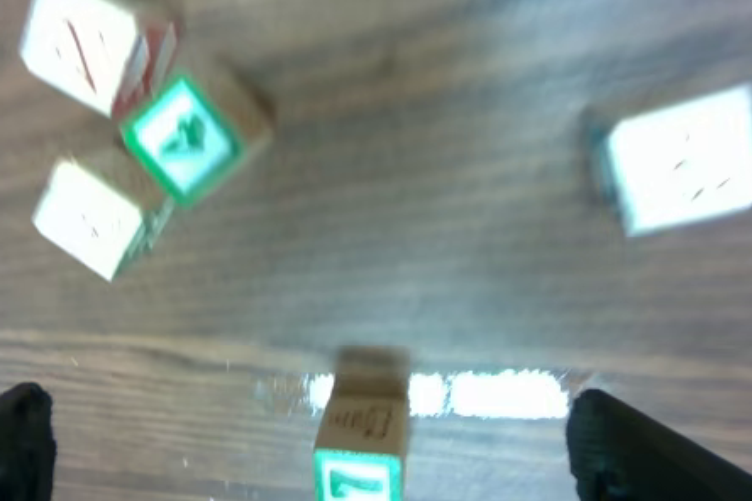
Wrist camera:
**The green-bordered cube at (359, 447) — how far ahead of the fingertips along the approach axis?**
6.3 cm.

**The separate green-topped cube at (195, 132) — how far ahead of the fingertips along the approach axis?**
8.2 cm.

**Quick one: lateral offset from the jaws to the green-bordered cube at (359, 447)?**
Right: 1.2 cm.

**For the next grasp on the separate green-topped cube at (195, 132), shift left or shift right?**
Left.

